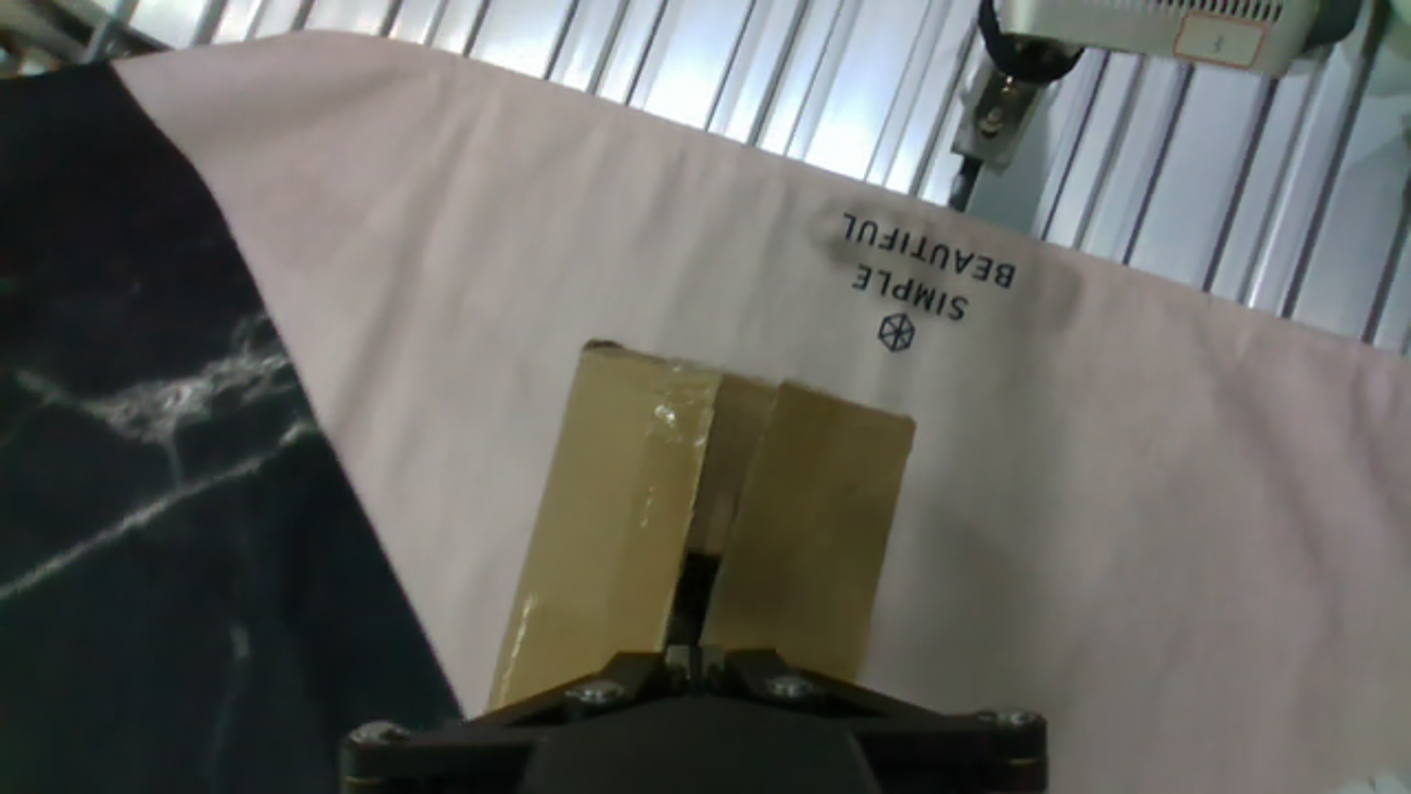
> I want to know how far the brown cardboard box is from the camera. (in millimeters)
299 mm
